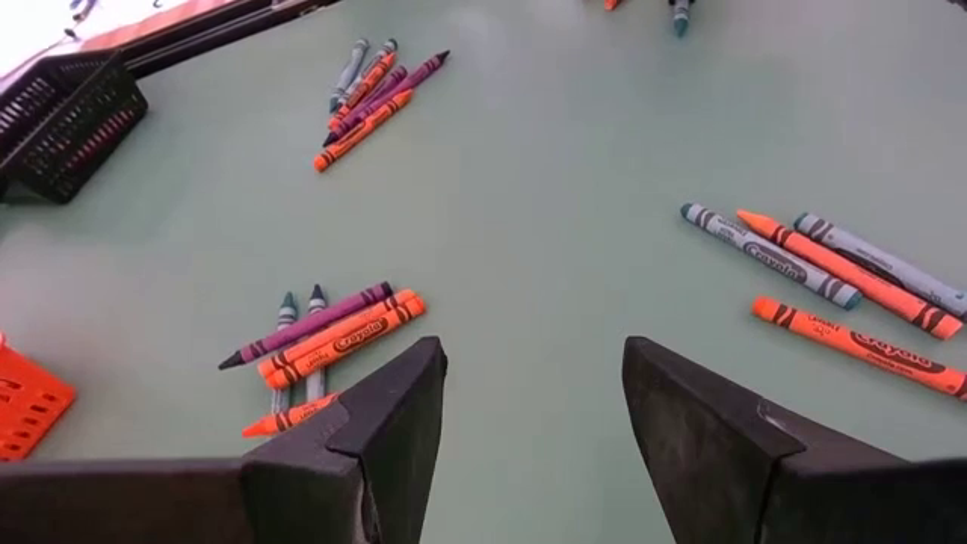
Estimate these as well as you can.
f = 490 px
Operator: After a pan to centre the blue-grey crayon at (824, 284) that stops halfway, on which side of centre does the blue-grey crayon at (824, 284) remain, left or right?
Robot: right
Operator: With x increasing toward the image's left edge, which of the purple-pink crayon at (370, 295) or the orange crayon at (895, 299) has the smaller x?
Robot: the orange crayon
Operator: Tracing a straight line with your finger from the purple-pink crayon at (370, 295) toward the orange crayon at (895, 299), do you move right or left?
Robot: right
